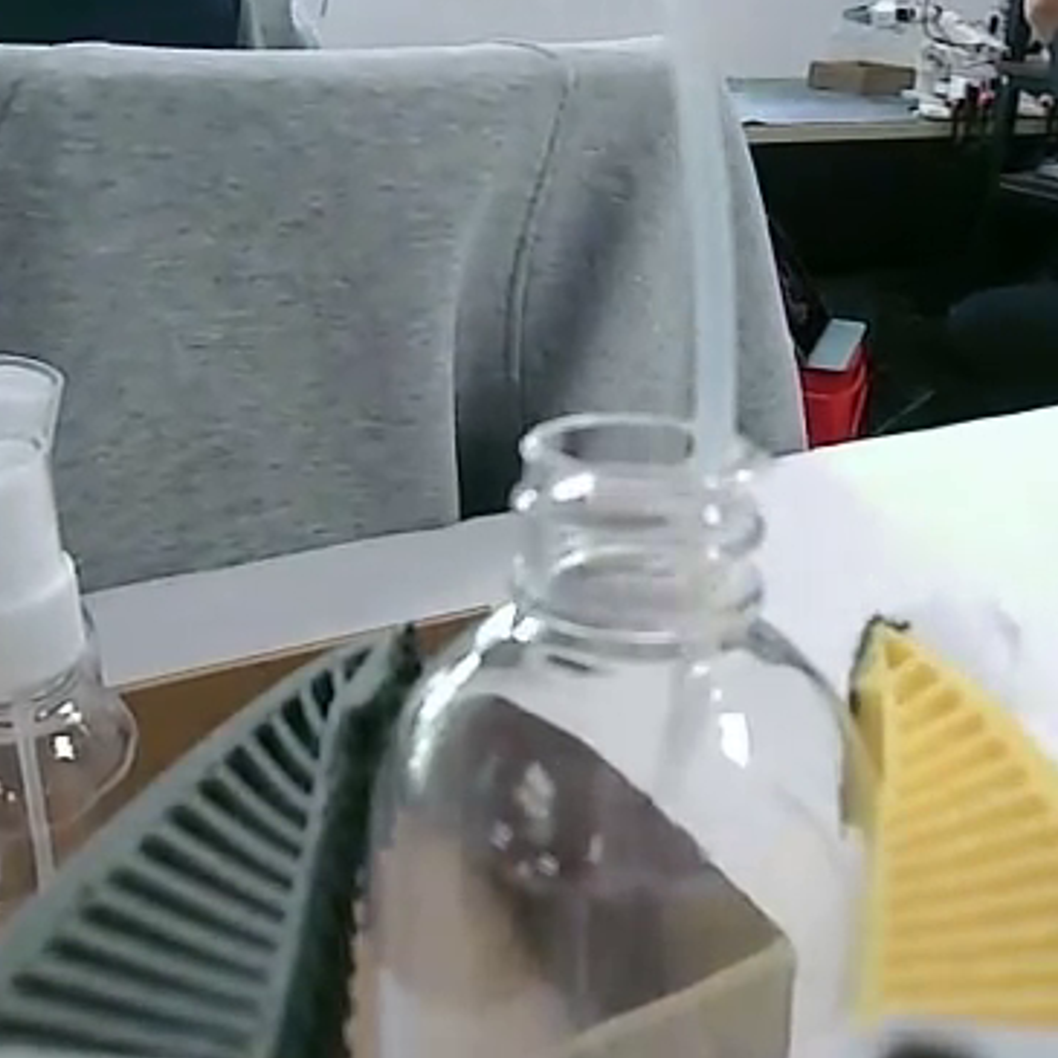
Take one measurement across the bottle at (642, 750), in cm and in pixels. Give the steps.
Physical span: about 3.8 cm
Opposite edges: (392, 750), (859, 750)
Span in pixels = 859 - 392 = 467 px
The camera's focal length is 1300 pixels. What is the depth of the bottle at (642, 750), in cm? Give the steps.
Distance = focal length * physical span / span in pixels = 1300 * 3.8 / 467 = 10.6 cm
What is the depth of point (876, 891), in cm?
9.4
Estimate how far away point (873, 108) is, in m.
2.427
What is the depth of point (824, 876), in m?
0.101
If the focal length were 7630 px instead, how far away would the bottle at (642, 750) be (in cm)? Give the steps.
Distance = focal length * physical span / span in pixels = 7630 * 3.8 / 467 = 62.1 cm
